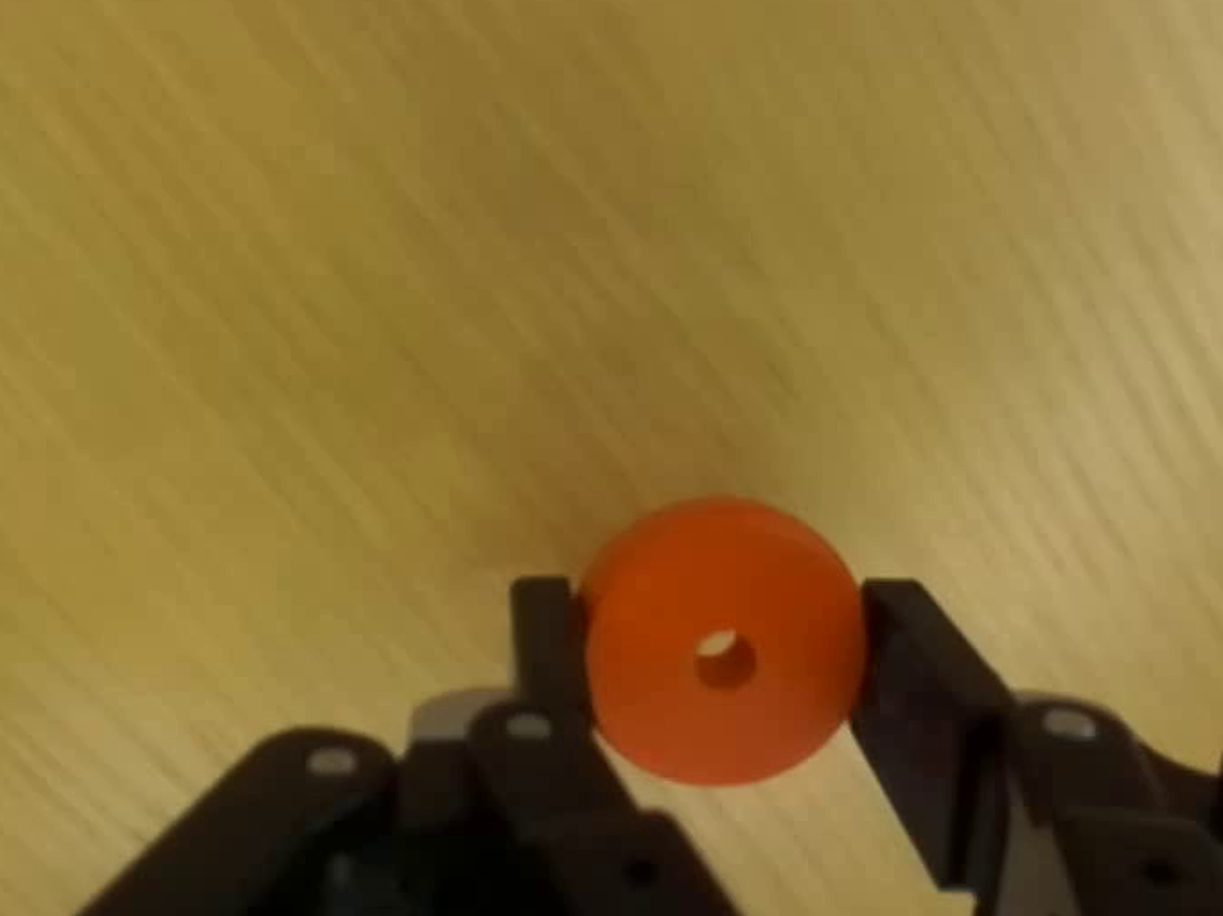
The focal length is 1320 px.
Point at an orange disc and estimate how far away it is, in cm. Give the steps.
Location: (721, 595)
Opposite edges: (704, 499), (744, 782)
Size in the image = sqrt((744 - 704)^2 + (782 - 499)^2) = 286 px
True size: about 3.5 cm
Depth = focal length * true size / size in the image = 1320 * 3.5 / 286 = 16.2 cm
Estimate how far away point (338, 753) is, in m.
0.118
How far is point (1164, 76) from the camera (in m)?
0.174
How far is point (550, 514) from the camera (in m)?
0.185
